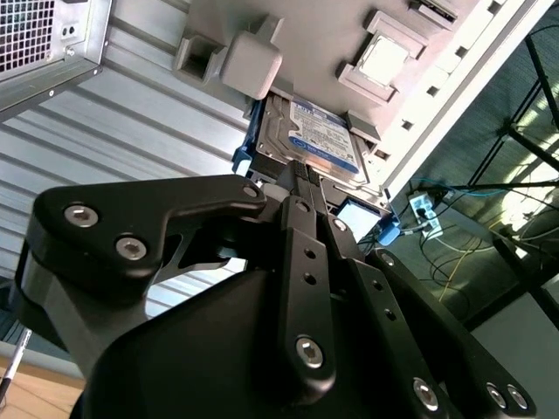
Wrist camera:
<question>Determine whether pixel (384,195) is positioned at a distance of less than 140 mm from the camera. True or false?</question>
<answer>false</answer>
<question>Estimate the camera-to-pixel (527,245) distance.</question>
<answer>about 1396 mm</answer>
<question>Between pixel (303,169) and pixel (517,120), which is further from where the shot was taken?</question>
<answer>pixel (517,120)</answer>
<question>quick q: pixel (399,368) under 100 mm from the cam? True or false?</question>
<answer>true</answer>
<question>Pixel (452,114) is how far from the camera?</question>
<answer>about 349 mm</answer>
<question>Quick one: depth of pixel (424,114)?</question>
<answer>about 350 mm</answer>
